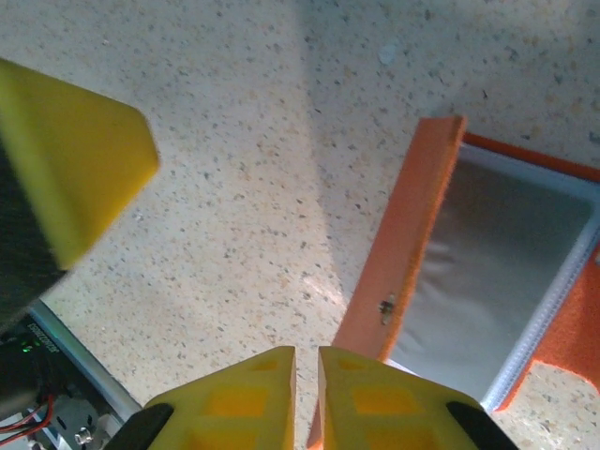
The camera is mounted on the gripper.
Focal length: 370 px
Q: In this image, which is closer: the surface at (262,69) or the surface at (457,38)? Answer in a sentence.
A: That's the surface at (457,38).
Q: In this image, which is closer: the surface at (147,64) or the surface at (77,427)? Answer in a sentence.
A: That's the surface at (147,64).
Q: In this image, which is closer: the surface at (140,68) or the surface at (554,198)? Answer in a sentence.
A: That's the surface at (554,198).
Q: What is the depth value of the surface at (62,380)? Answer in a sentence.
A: It's about 31.9 centimeters away.
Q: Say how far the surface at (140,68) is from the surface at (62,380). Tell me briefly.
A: 27.3 centimeters
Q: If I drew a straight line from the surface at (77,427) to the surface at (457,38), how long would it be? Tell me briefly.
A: Just about 39.7 centimeters.
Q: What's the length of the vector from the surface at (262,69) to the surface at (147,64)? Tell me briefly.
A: Looks like 8.9 centimeters.
